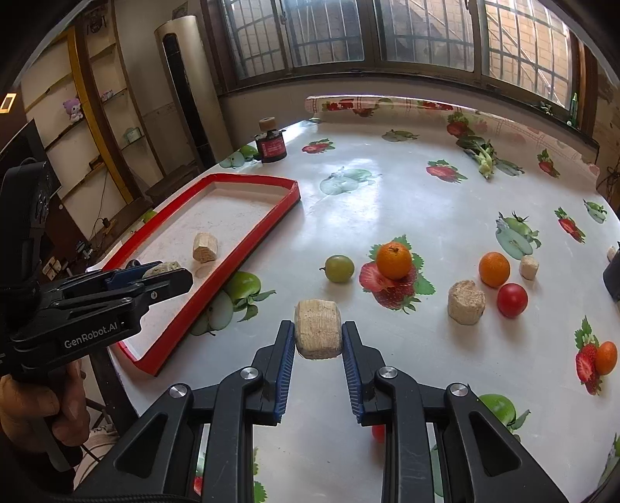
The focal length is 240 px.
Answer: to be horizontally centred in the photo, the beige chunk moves left.
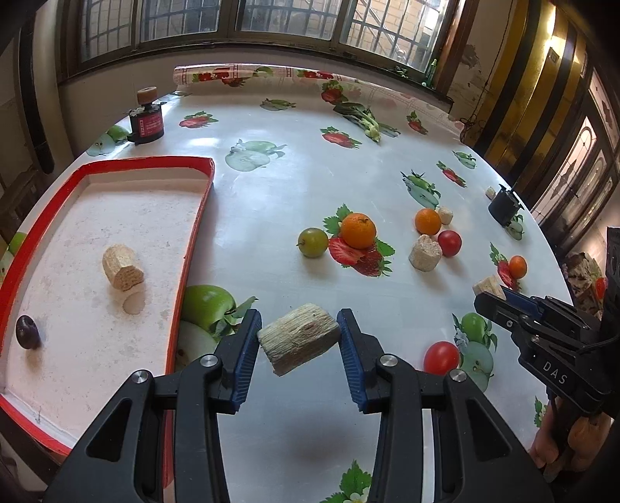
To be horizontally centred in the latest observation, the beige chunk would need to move right.
